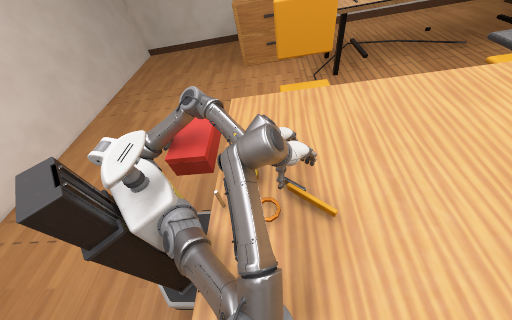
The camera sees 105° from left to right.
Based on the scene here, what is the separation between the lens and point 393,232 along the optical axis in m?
0.621

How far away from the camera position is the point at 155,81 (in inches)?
139.61

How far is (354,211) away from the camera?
68.3cm

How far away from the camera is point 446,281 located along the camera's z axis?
1.717ft

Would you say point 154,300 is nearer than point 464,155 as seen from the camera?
No

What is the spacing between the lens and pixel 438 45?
2.810 m

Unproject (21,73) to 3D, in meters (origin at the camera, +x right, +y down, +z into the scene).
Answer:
(-2.598, -0.958, 2.184)

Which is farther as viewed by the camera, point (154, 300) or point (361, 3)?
point (361, 3)

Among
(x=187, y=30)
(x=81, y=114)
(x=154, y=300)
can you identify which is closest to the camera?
(x=154, y=300)

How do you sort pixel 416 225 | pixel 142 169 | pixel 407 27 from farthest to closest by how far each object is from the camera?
1. pixel 407 27
2. pixel 142 169
3. pixel 416 225

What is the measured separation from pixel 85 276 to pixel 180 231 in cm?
149.5

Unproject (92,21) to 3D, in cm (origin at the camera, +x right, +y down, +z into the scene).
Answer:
(-258.8, -219.2, 312.1)

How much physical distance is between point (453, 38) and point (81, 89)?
17.872 feet

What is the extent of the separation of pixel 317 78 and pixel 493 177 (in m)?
2.380

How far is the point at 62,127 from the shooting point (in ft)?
8.362

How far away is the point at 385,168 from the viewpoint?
0.775m

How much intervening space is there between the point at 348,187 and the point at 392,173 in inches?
7.13

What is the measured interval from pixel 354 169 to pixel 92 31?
4.292 metres

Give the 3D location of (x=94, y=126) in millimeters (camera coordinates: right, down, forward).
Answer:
(-2331, -483, 2845)

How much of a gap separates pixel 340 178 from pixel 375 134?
308 millimetres

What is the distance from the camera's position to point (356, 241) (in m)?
0.621

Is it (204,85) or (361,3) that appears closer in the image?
(361,3)

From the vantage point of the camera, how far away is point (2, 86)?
202.3cm
